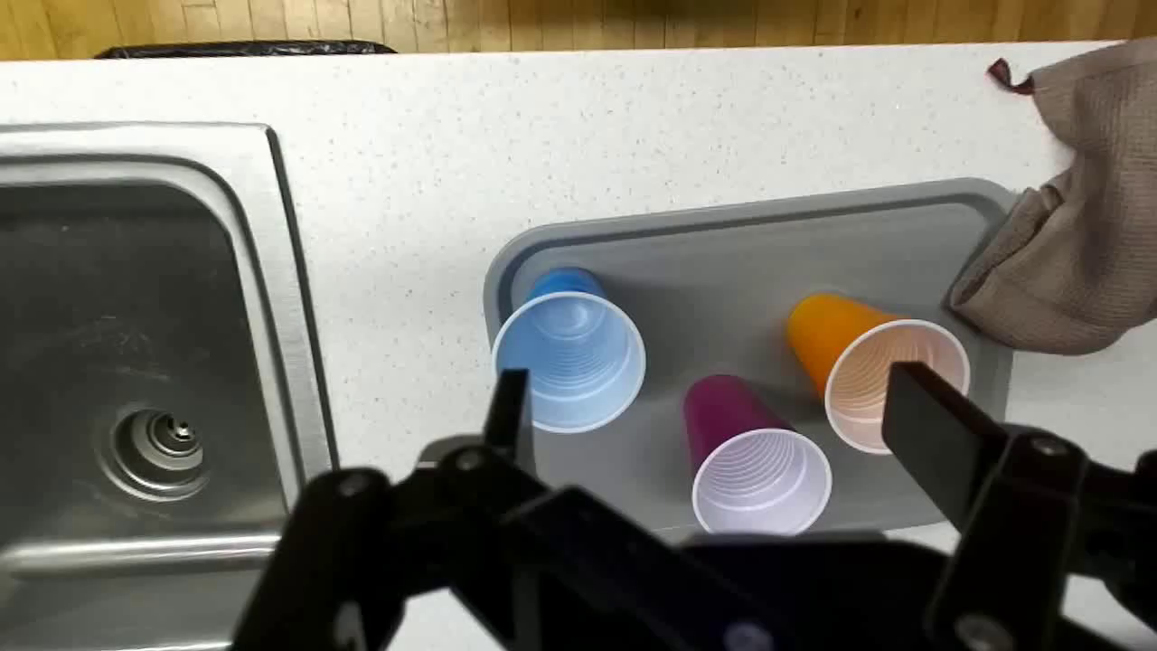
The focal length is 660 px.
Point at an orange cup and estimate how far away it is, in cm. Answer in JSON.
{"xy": [850, 337], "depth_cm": 43.1}
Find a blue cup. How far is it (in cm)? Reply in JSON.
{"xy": [568, 337], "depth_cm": 51.4}
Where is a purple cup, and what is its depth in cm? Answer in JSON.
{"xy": [761, 489], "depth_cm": 49.6}
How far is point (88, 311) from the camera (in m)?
0.593
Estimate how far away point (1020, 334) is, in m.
0.505
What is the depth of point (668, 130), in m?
0.473
